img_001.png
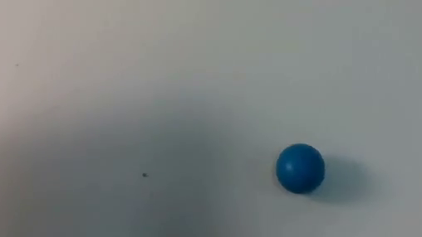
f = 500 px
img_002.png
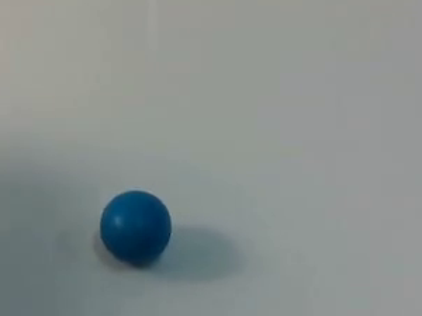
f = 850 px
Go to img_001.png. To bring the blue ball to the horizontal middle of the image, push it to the left.
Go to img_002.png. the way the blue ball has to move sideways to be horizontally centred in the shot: right.
